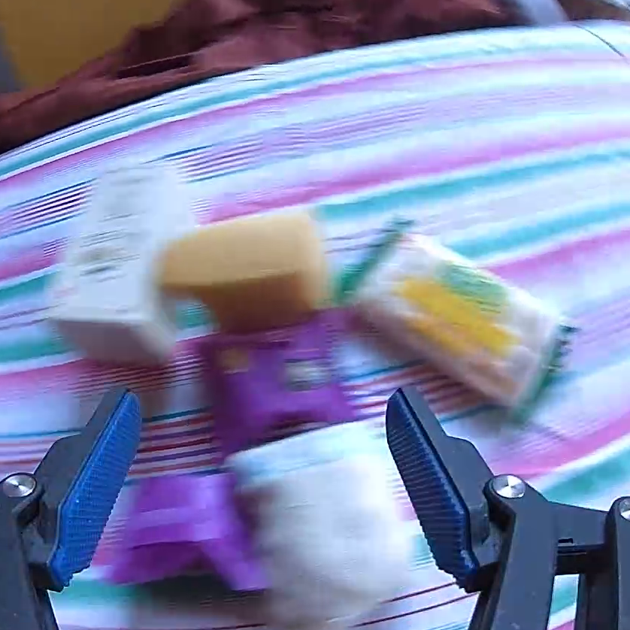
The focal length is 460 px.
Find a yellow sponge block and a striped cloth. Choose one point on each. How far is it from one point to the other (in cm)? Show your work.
Yellow sponge block: at (257, 271), depth ~ 18.3 cm
Striped cloth: at (608, 166), depth ~ 24.0 cm
Gap across the image ~ 24.4 cm
Depth gap = 24.0 - 18.3 = 5.7 cm
Straight-line distance = sqrt(gap across the image**2 + depth gap**2) = sqrt(24.4**2 + 5.7**2) = 25.1 cm
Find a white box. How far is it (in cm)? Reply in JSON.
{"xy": [111, 309], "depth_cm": 18.9}
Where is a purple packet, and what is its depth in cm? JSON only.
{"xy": [182, 526], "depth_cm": 14.5}
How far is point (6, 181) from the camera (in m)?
0.337
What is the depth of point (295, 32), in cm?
45.6
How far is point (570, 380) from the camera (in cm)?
17.8
